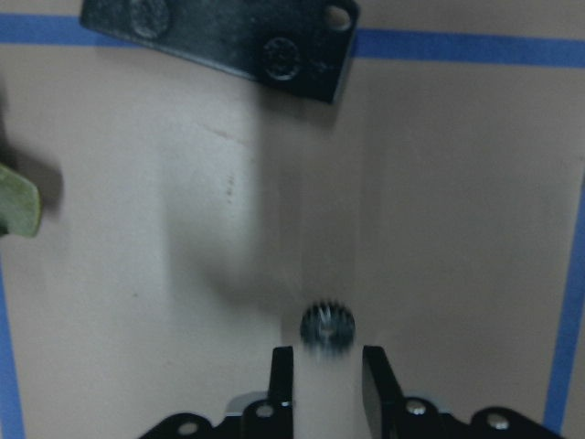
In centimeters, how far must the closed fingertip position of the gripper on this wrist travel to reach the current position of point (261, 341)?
3.7

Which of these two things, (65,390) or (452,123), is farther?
(65,390)

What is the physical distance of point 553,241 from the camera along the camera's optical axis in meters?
0.176

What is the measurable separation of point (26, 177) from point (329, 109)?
12.5 centimetres

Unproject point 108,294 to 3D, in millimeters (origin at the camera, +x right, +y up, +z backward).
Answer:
(-80, -32, -180)

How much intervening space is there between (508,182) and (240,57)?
11.6 cm

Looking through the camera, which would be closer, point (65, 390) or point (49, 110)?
point (49, 110)

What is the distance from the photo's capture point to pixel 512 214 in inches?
6.83

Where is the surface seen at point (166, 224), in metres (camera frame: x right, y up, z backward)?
(-0.054, -0.002, -0.175)

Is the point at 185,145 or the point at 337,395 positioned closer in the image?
the point at 185,145

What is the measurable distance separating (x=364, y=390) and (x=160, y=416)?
0.097m

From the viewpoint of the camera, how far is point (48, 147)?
6.66 inches

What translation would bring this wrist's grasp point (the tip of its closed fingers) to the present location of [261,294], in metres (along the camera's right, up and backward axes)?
(-0.027, 0.026, -0.020)

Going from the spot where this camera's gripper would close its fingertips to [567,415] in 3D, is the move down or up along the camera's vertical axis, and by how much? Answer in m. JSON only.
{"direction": "down", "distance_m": 0.031}

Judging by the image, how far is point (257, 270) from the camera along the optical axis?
179mm

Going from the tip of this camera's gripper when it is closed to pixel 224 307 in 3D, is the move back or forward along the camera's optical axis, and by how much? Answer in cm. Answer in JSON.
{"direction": "forward", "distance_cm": 2.1}

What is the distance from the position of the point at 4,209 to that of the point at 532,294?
0.706 feet

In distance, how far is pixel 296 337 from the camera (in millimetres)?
184

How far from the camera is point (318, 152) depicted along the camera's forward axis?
167 millimetres

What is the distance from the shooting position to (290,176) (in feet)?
0.555

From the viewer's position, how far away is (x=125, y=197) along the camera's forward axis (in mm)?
173

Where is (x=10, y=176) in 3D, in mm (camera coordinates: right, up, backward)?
(-106, 15, -156)

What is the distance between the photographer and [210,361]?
186mm

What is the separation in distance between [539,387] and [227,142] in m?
0.174

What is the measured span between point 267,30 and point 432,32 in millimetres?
62
